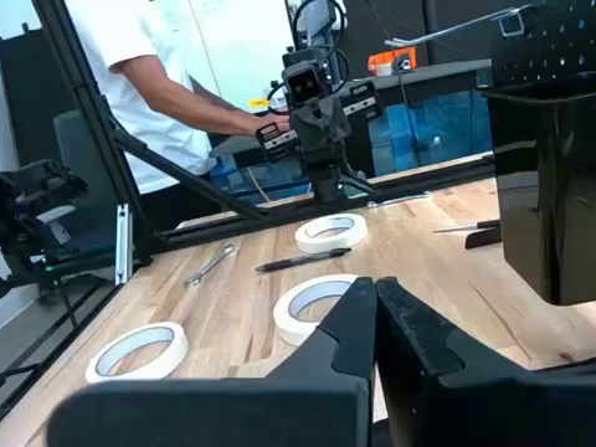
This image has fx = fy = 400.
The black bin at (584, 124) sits 0.208 meters from the camera.
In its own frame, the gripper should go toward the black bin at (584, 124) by 0.119 meters to the right and 0.032 meters up.
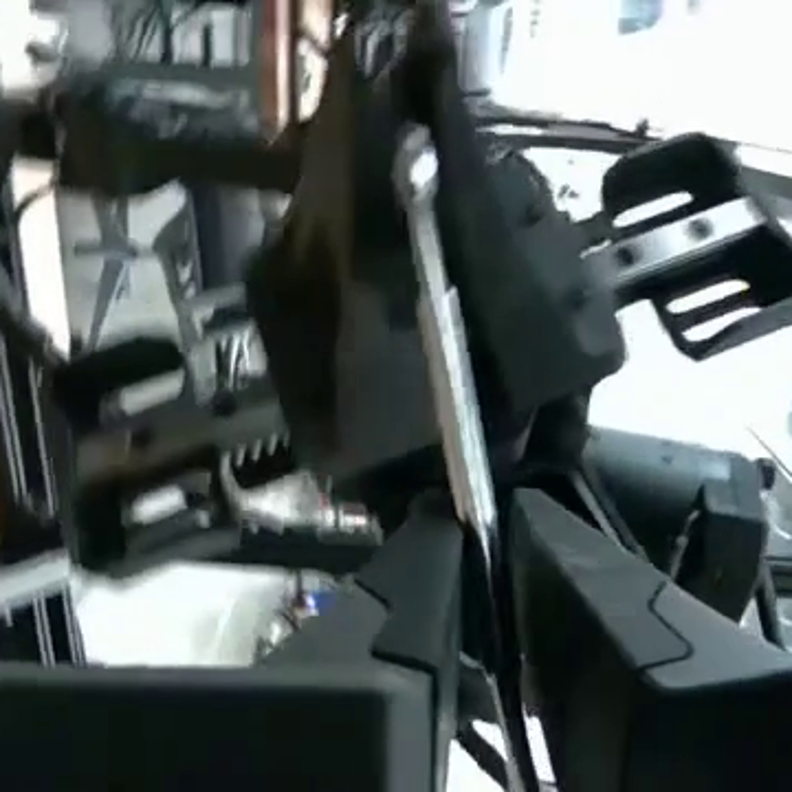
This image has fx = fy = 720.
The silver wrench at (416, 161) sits 0.108 meters from the camera.
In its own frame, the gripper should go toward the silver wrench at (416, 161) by 0.012 meters to the left and 0.053 meters up.
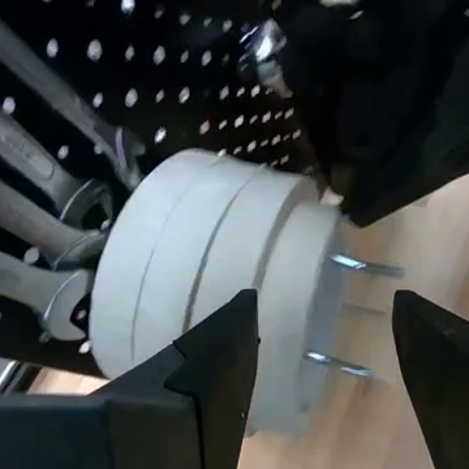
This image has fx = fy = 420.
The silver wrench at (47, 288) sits 0.158 meters from the camera.
